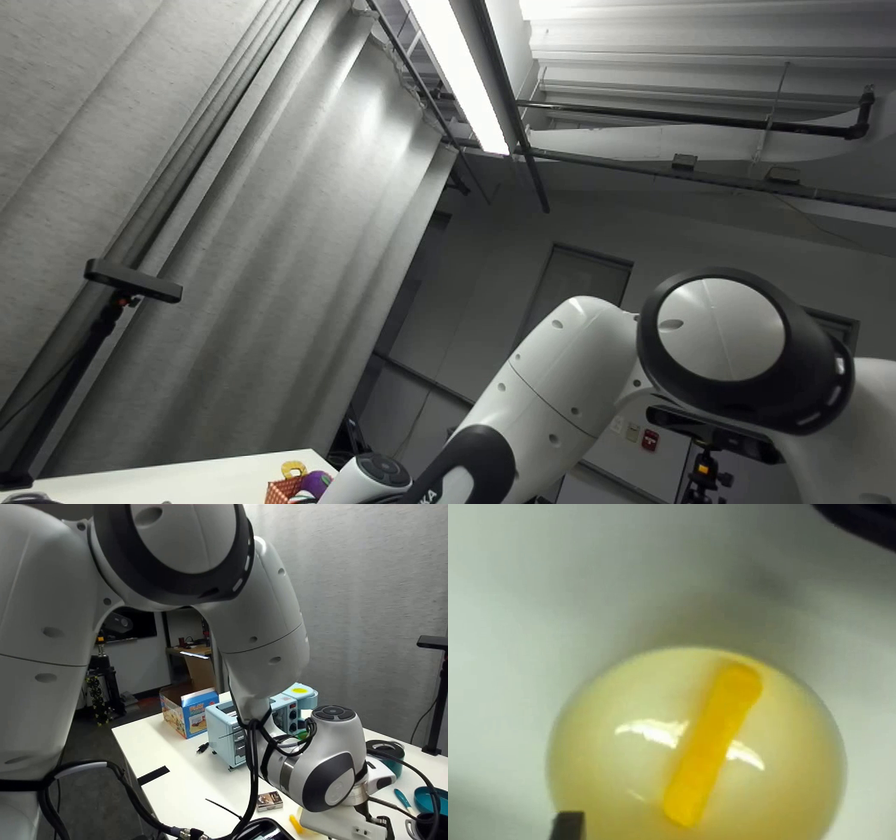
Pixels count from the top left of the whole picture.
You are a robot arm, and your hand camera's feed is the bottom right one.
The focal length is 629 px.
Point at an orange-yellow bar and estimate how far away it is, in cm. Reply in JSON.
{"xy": [713, 747], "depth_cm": 19.1}
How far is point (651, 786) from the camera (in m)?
0.204
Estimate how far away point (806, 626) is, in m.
0.184
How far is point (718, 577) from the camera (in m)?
0.180
